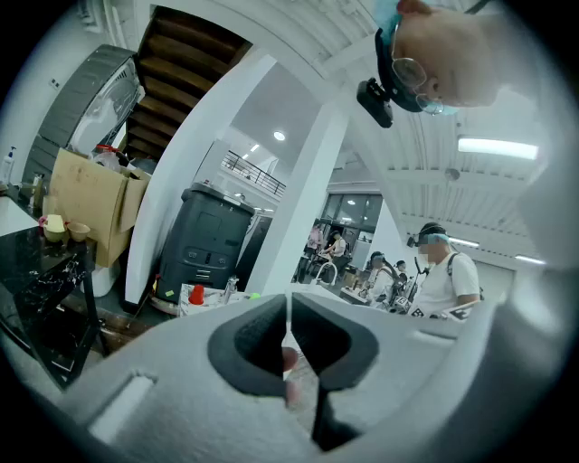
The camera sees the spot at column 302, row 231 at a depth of 97.3 cm.
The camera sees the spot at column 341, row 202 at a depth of 575.9 cm.
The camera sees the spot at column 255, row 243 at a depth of 141.2 cm.
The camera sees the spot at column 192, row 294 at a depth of 53.9 cm.
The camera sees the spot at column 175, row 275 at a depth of 78.8 cm.
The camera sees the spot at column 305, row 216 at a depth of 96.2 cm.
